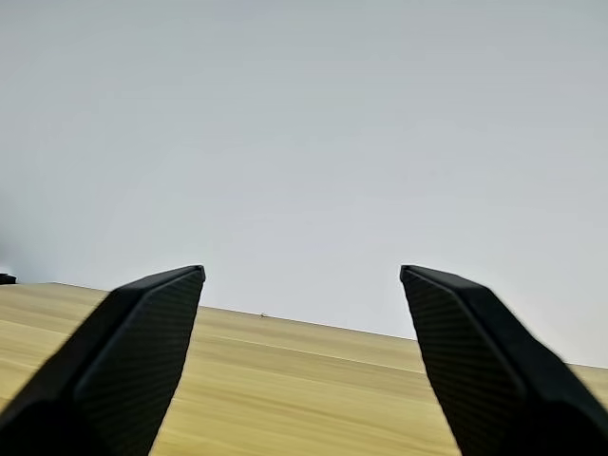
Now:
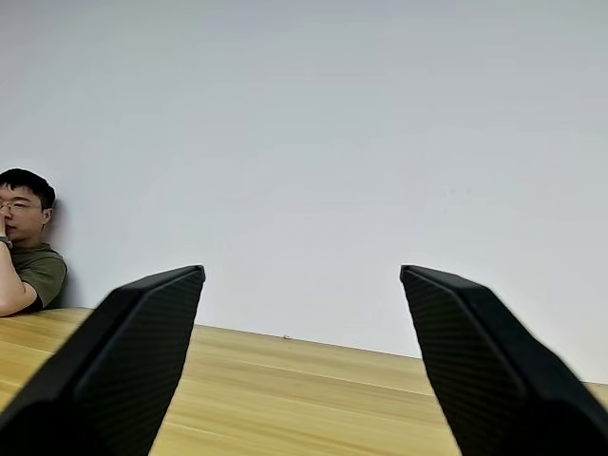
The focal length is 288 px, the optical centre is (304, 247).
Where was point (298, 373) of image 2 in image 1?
[270, 347]
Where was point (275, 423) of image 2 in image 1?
[240, 390]
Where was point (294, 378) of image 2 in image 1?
[265, 351]
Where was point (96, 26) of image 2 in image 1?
out of view
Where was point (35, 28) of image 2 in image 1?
out of view
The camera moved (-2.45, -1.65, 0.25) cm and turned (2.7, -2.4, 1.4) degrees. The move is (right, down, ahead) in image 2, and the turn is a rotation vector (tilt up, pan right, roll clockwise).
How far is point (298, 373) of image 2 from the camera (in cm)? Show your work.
In image 1: (270, 347)
Lens distortion: small
Without the rotation = (270, 347) rotated by (-2.7, 2.4, -1.4) degrees = (284, 363)
Parallax in x = 284 - 298 = -14 px
Pixels from centre = 284 - 304 = -20 px
Depth = (focal length × move right - pixels from centre × move ahead) / parallax = (288 × (-2.45) - (-20) × 0.25) / (-14) = (-705.6 - (-5)) / (-14) = -700.6 / (-14) = 50.0 cm
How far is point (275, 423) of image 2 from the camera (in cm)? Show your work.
In image 1: (240, 390)
Lens distortion: small
Without the rotation = (240, 390) rotated by (-2.7, 2.4, -1.4) degrees = (255, 407)
Parallax in x = 255 - 275 = -20 px
Pixels from centre = 255 - 304 = -49 px
Depth = (focal length × move right - pixels from centre × move ahead) / parallax = (288 × (-2.45) - (-49) × 0.25) / (-20) = (-705.6 - (-12.25)) / (-20) = -693.35 / (-20) = 34.7 cm
